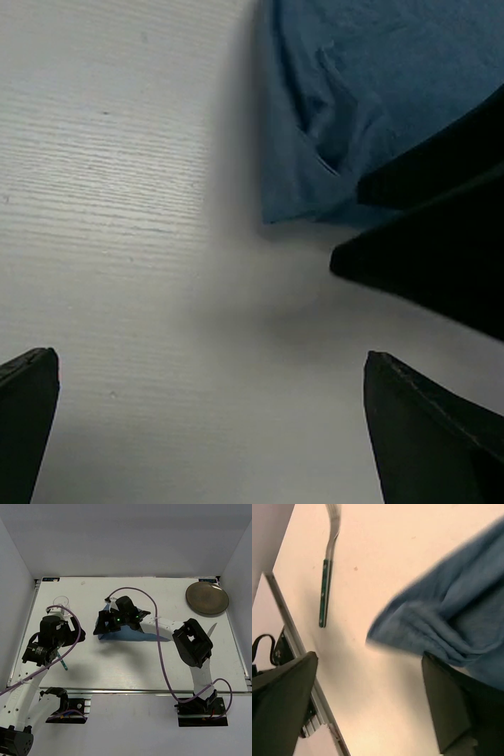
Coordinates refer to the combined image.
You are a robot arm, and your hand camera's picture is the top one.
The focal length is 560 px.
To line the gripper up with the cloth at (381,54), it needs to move 106 mm to the right.
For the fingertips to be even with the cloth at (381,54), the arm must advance 282 mm.
